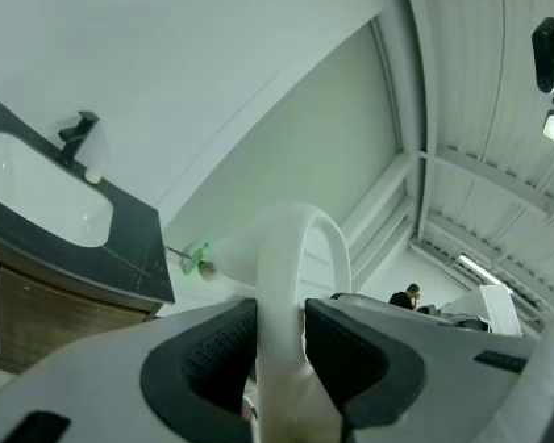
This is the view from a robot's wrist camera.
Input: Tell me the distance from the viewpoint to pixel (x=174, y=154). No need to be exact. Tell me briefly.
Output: 68 centimetres.
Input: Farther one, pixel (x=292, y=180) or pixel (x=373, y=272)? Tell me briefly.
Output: Pixel (x=373, y=272), by depth.
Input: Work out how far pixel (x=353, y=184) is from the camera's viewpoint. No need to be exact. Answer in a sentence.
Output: That's 181 centimetres.
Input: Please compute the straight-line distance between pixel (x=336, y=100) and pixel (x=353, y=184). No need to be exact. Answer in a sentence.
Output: It comes to 88 centimetres.
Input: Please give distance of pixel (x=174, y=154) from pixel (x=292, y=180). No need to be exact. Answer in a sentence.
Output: My estimate is 81 centimetres.
